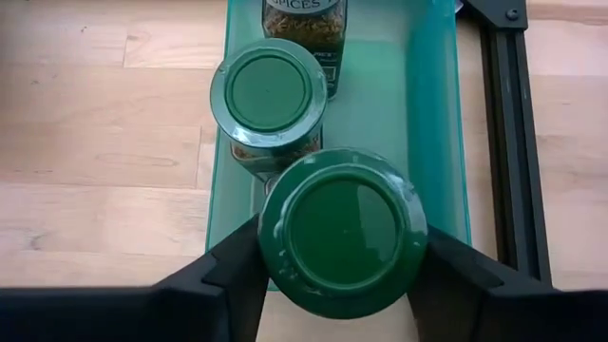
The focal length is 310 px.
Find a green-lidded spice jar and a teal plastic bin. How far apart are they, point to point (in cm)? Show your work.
Green-lidded spice jar: pixel (344, 231), depth ≈ 7.9 cm
Teal plastic bin: pixel (432, 113), depth ≈ 19.3 cm
Offset in the image plane ≈ 8.8 cm
Depth offset = 19.3 - 7.9 = 11.4 cm
Total distance = √(offset in the image plane² + depth offset²) = √(8.8² + 11.4²) = 14.4 cm
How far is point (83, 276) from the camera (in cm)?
21.1
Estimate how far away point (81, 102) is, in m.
0.236
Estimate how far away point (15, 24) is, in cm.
24.9
